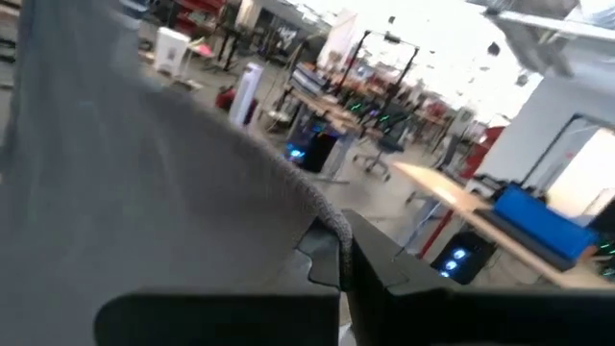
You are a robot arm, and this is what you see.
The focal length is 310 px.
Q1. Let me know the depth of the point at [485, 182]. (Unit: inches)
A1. 114.6 in

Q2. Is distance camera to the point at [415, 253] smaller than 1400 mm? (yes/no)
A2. no

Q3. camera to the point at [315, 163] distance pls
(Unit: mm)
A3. 3622 mm

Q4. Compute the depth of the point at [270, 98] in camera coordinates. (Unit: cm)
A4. 472.0 cm

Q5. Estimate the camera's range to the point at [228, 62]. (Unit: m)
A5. 5.033 m

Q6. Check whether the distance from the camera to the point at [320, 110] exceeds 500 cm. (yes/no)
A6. no

